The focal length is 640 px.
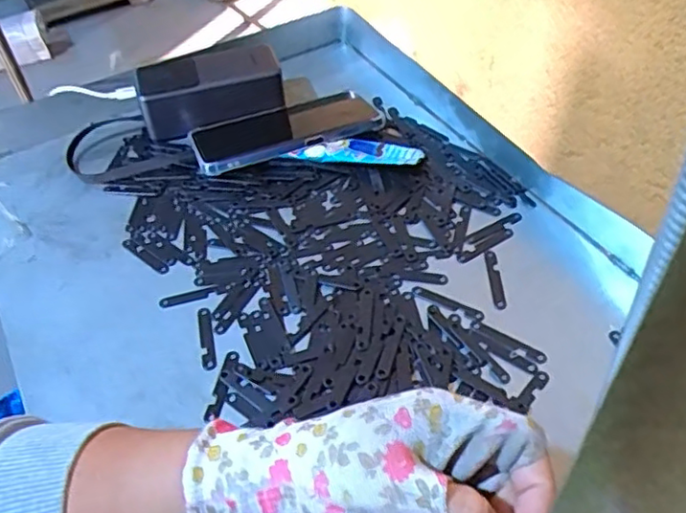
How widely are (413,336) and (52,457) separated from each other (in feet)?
0.735

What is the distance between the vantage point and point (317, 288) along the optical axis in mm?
456

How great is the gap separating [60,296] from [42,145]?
19.0 cm

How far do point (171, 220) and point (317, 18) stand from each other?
29.1cm

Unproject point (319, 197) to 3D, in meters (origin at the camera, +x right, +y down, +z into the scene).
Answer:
(-0.019, -0.048, 0.523)

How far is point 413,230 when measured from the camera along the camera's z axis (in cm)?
49.3

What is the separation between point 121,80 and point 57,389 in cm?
29.1

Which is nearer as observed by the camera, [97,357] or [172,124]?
[97,357]

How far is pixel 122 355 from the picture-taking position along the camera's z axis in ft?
1.409

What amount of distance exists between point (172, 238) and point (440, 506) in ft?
1.105

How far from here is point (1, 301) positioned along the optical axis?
46.6cm

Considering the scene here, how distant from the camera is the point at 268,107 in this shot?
597mm

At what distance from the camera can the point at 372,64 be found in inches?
25.55

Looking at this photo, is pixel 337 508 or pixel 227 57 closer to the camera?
pixel 337 508

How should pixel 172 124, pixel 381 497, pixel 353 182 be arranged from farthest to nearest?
pixel 172 124
pixel 353 182
pixel 381 497

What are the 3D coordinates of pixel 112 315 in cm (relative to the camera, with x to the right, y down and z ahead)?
(-16.2, 4.1, 45.3)

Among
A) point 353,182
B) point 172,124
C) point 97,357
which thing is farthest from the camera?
point 172,124

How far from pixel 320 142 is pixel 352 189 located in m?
0.056

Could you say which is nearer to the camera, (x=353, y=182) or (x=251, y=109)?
(x=353, y=182)

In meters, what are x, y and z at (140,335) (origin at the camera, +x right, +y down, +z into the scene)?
(-0.139, 0.054, 0.442)

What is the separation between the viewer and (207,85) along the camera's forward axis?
56.0 cm

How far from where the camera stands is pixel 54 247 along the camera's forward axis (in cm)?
50.3

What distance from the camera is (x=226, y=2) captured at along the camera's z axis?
232.8cm
